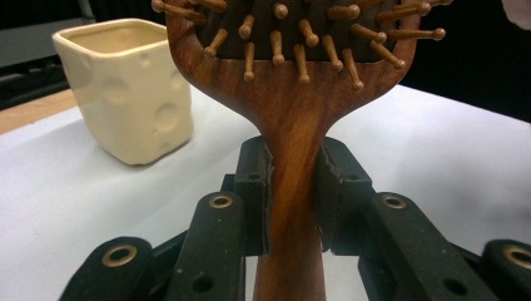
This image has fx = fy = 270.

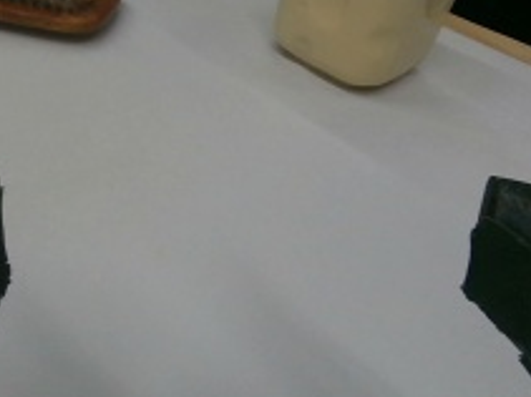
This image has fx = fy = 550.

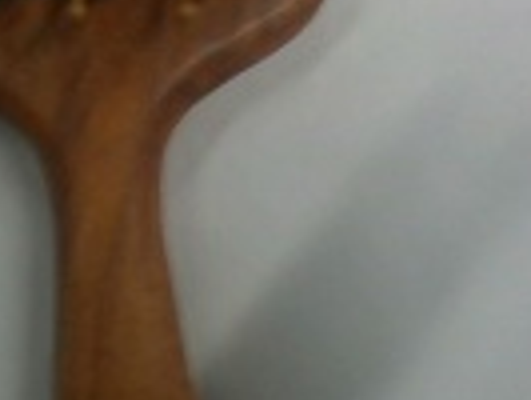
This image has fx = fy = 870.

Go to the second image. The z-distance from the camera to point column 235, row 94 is 305 millimetres.
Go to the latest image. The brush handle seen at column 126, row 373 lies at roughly 131 millimetres from the camera.
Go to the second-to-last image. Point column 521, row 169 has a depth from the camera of 310 millimetres.
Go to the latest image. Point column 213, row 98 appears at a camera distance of 154 millimetres.
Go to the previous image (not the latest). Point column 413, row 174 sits 284 millimetres from the camera.
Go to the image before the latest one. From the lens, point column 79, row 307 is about 180 millimetres away.
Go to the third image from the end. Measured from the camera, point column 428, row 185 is 268 millimetres away.
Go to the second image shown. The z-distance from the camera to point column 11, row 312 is 172 millimetres.
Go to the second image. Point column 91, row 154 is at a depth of 240 millimetres.
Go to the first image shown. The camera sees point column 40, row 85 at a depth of 1620 millimetres.
